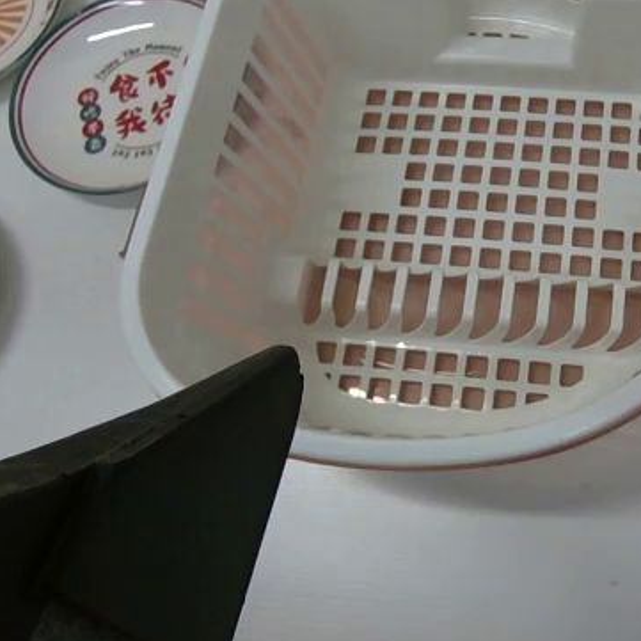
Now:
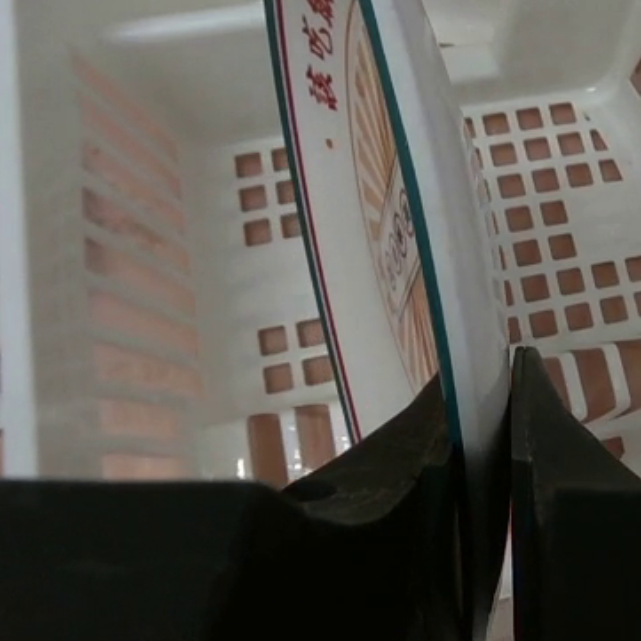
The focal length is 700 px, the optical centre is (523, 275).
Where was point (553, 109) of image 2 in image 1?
[615, 105]
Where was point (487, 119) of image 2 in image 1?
[560, 102]
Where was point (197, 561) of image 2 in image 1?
on the gripper
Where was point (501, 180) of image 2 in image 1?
[554, 148]
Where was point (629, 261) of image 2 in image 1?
[637, 235]
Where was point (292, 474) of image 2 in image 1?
[323, 311]
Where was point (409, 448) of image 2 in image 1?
on the gripper
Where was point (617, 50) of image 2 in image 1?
out of view
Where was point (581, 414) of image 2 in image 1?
[543, 324]
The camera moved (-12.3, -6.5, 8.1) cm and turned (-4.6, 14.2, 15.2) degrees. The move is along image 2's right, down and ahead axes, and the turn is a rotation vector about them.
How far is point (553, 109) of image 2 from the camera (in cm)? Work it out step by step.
In image 1: (615, 105)
Lens distortion: small
With the camera's turn undone = (615, 105) rotated by (4.6, -14.2, -15.2) degrees = (386, 48)
Parallax in x = 386 - 553 = -167 px
Pixels from centre = 386 - 523 = -137 px
Depth = (focal length × move right - pixels from centre × move ahead) / parallax = (700 × (-12.3) - (-137) × 8.1) / (-167) = (-8610 - (-1109.7)) / (-167) = -7500.3 / (-167) = 44.9 cm
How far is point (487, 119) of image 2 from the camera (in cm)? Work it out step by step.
In image 1: (560, 102)
Lens distortion: small
With the camera's turn undone = (560, 102) rotated by (4.6, -14.2, -15.2) degrees = (328, 56)
Parallax in x = 328 - 487 = -159 px
Pixels from centre = 328 - 523 = -195 px
Depth = (focal length × move right - pixels from centre × move ahead) / parallax = (700 × (-12.3) - (-195) × 8.1) / (-159) = (-8610 - (-1579.5)) / (-159) = -7030.5 / (-159) = 44.2 cm
